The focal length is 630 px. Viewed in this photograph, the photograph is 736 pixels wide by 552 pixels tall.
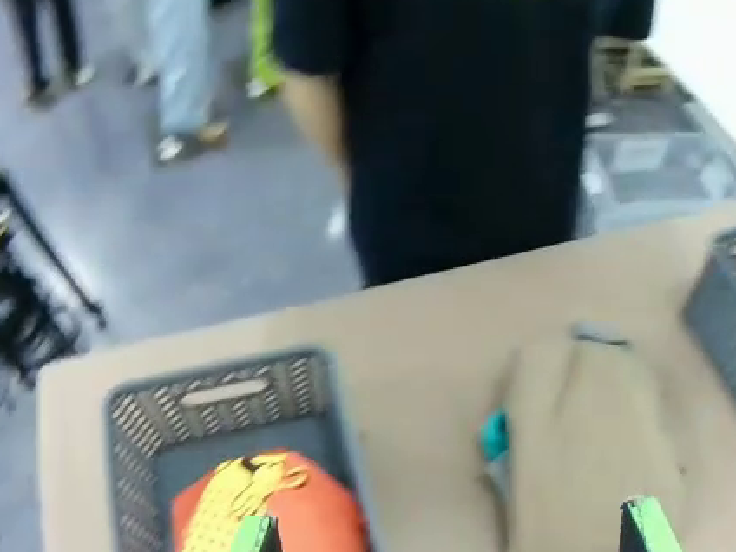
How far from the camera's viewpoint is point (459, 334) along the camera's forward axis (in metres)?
0.721

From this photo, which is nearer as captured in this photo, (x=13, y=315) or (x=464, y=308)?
(x=464, y=308)

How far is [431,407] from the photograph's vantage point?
2.180ft

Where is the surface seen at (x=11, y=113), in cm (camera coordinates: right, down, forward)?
(-165.1, -73.6, 251.4)

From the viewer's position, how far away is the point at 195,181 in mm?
2160

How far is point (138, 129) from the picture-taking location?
2371mm

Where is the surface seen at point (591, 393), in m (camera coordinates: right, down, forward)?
(0.214, 0.114, 0.576)

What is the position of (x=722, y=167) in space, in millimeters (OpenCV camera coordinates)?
(1290, -402, 2027)

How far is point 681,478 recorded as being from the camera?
546 mm

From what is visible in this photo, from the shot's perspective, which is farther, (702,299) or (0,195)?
(0,195)

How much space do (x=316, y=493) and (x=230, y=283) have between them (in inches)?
56.39

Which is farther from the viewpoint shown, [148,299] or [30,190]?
[30,190]

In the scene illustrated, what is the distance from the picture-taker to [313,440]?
25.37 inches

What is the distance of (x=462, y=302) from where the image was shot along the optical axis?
2.456 ft

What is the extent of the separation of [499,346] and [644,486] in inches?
9.43

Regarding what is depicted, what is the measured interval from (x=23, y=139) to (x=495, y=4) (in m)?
2.436

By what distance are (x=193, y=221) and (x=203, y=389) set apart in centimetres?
154.1

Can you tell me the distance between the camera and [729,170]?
2.149 metres

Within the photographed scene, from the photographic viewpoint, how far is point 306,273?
1888mm

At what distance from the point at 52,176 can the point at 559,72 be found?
2.126m

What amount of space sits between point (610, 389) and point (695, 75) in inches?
31.45

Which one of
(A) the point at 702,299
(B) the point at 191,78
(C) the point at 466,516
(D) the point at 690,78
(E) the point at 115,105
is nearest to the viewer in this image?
(C) the point at 466,516

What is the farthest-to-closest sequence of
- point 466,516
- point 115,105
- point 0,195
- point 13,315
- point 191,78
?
point 115,105 → point 191,78 → point 13,315 → point 0,195 → point 466,516
